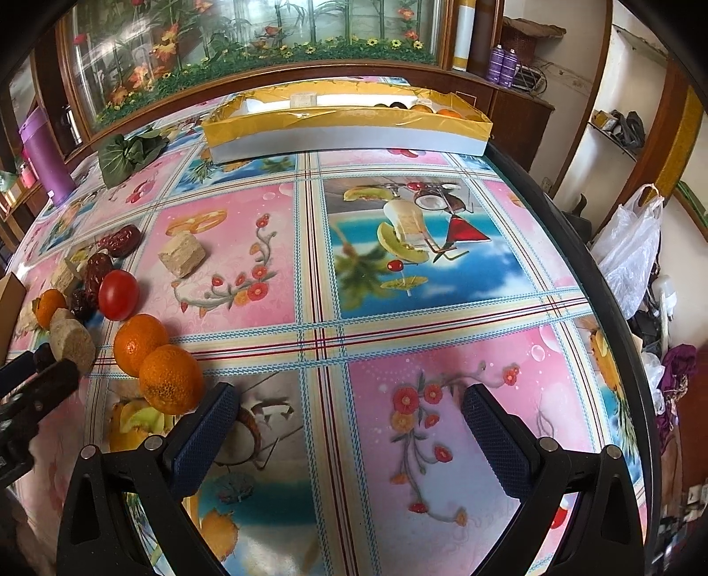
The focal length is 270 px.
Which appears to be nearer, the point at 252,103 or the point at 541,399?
the point at 541,399

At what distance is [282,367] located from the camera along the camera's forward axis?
0.393 ft

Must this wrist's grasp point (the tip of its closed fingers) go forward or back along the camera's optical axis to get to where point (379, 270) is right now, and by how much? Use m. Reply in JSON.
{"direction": "forward", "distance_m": 0.021}

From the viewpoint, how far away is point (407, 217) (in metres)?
0.176

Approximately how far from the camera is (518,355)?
0.397 feet

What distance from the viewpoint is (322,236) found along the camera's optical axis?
0.541 ft

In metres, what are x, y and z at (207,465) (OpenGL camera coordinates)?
(-0.049, -0.055, -0.072)

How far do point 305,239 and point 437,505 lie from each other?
15.8cm

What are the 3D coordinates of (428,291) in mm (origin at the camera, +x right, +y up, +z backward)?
(42, 8, -143)

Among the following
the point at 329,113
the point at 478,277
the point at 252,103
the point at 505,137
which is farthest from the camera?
the point at 505,137

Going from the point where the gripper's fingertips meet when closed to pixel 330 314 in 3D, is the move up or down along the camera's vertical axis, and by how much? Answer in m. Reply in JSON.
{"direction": "up", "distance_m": 0.032}

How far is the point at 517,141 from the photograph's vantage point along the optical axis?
39.72 inches

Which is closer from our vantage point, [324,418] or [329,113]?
[324,418]

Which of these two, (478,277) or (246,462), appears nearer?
(246,462)

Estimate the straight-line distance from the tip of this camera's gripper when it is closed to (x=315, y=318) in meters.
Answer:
0.035

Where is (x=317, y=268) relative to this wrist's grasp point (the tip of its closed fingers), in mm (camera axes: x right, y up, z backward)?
(-19, 57, -21)

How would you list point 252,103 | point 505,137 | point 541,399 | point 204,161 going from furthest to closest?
point 505,137
point 252,103
point 204,161
point 541,399

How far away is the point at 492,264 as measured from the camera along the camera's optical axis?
15.4 centimetres

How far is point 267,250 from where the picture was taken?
15.9cm

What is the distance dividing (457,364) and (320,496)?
0.085 m

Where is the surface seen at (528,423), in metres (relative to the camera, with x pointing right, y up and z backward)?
(0.086, -0.057, -0.101)

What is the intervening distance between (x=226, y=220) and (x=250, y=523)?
0.607 feet

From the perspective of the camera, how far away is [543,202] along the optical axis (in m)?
0.185

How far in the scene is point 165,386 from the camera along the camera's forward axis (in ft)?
0.283

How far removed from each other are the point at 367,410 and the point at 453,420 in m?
0.039

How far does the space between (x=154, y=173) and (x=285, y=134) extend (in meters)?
0.178

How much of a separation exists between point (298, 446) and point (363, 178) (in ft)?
0.629
